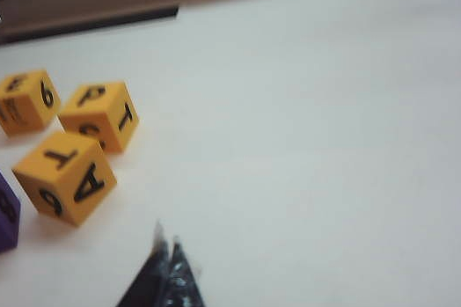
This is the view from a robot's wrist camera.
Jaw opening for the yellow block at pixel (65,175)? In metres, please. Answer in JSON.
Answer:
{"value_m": 0.073}
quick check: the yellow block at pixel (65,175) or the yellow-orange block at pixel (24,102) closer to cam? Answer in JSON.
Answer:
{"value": "yellow block"}
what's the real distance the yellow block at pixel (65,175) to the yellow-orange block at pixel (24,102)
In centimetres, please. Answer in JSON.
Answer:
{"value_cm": 16.5}
